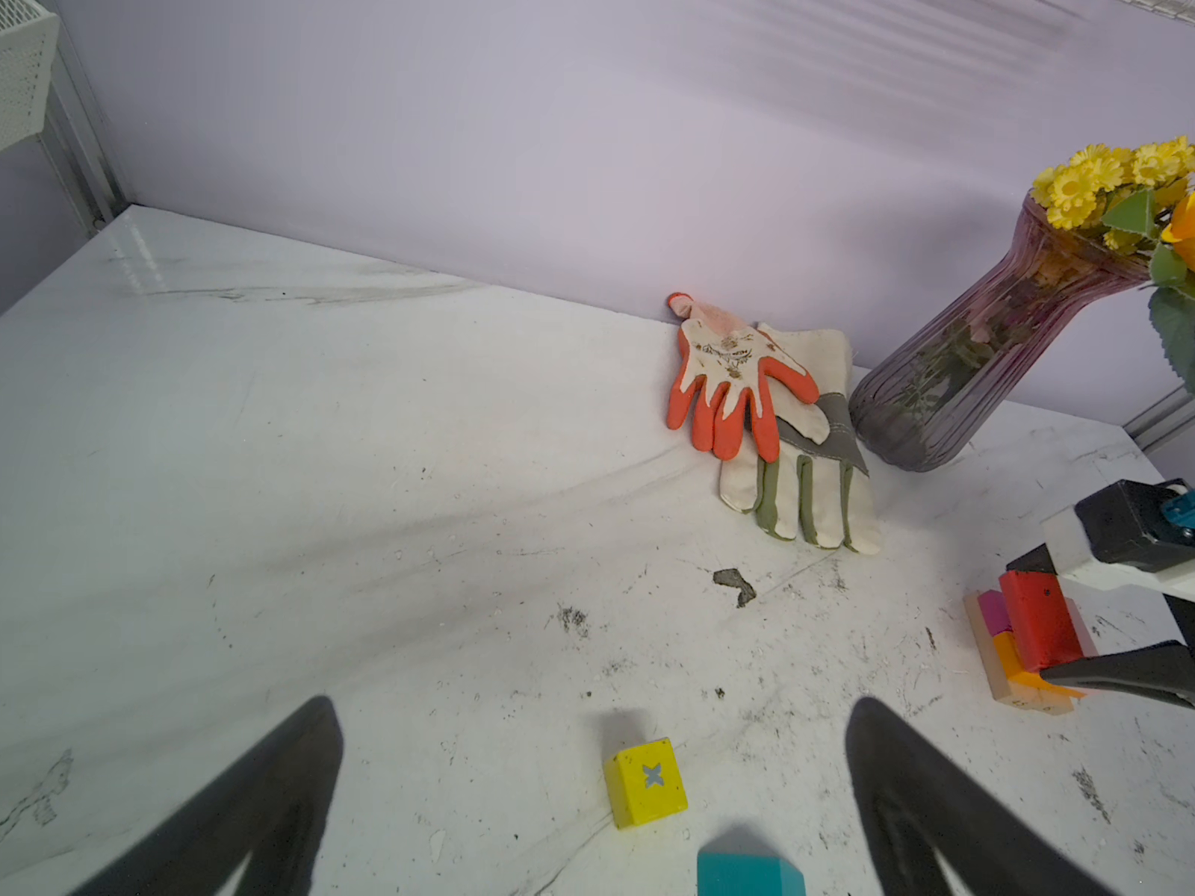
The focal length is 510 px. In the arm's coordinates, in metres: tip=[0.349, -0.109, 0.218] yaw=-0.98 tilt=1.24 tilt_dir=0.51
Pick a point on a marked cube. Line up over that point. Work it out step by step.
Marked cube: at (647, 778)
Spot straight below the gripper: (489, 868)
Error right in the image ~ 0.069 m
Error up in the image ~ 0.031 m
Image right, in the arm's axes = (cos(yaw), sin(yaw)) = (cos(-0.98), sin(-0.98)) = (0.557, -0.830)
Image up, in the arm's axes = (-sin(yaw), cos(yaw)) = (0.830, 0.557)
Move = error right * image right + error up * image up = 0.069 * (0.557, -0.830) + 0.031 * (0.830, 0.557) = (0.064, -0.040) m
Target = tip + move = (0.349, -0.109) + (0.064, -0.040) = (0.413, -0.149) m
Distance to move = sqrt(0.064**2 + (-0.040)**2) = 0.075 m
Already lined up (within 0.02 m)? 0.075 >= 0.02, so no
